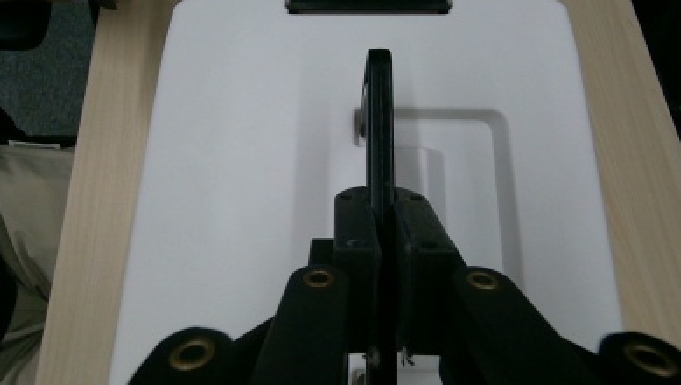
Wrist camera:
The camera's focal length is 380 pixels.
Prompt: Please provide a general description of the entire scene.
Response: The photo looks down past a black mechanical gripper toward a white panel with rounded corners and a recessed outline, which rests on a light wood-toned surface. A thin, dark object stands upright on edge in the centre, and part of a black item is visible at the top. Beige fabric and dark flooring can be seen at the left side.

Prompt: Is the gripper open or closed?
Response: The gripper is closed, with its jaws nearly together.

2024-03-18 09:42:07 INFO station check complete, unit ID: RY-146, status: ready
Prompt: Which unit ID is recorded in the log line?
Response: RY-146

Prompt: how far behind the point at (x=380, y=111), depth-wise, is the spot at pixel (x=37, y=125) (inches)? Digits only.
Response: 36.0

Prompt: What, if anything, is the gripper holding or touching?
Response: A thin, dark, flat object

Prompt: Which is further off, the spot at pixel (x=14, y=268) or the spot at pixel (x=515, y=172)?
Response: spot at pixel (x=14, y=268)

